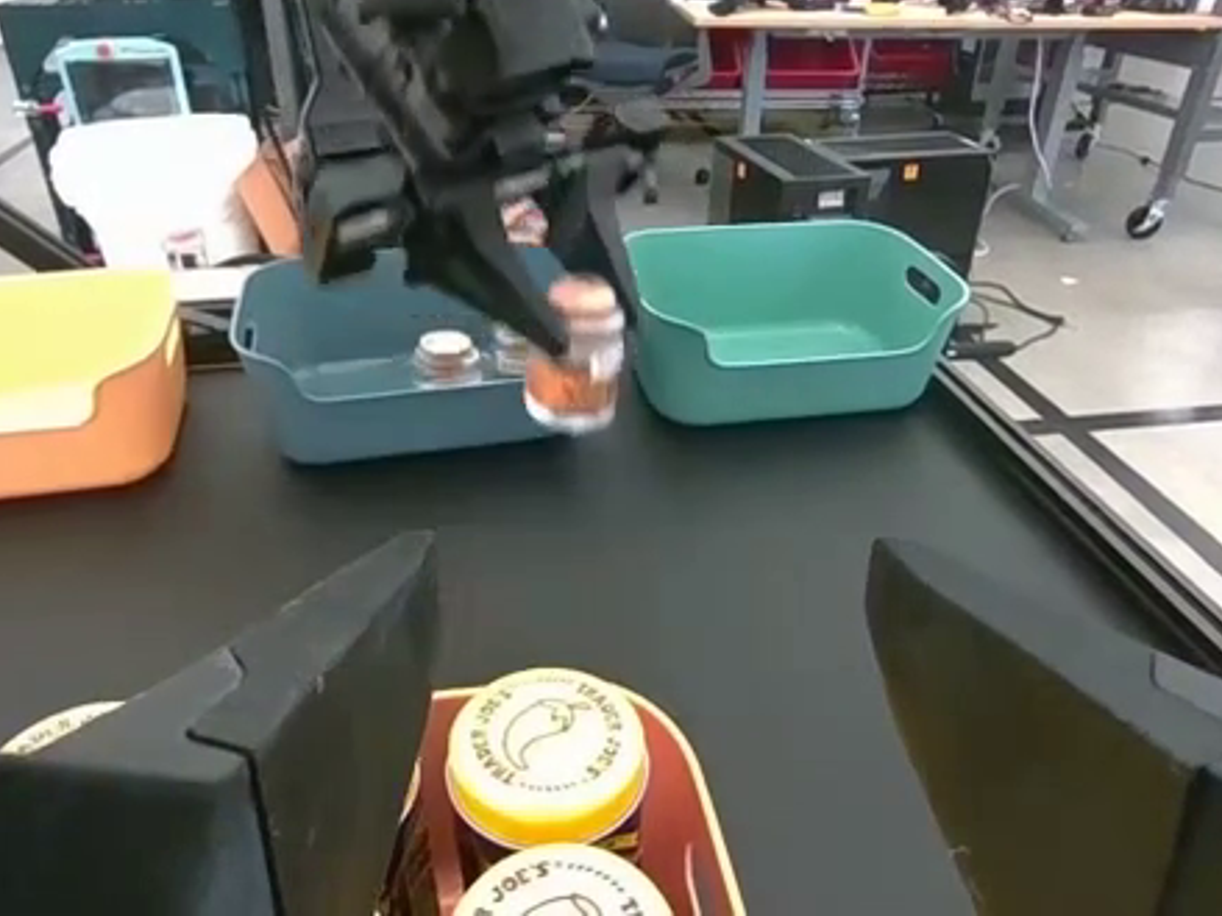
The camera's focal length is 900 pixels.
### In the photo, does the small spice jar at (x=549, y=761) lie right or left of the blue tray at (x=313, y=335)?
Right

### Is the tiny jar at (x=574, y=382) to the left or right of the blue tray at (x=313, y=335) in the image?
Right

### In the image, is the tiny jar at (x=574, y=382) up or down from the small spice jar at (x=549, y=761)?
Up

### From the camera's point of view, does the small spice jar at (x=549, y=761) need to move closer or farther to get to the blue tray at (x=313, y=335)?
Farther

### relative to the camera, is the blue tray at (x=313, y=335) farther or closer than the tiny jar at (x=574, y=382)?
Farther

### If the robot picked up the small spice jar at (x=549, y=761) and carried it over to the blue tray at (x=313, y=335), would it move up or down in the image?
Up

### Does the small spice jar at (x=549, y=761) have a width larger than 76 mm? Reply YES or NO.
NO

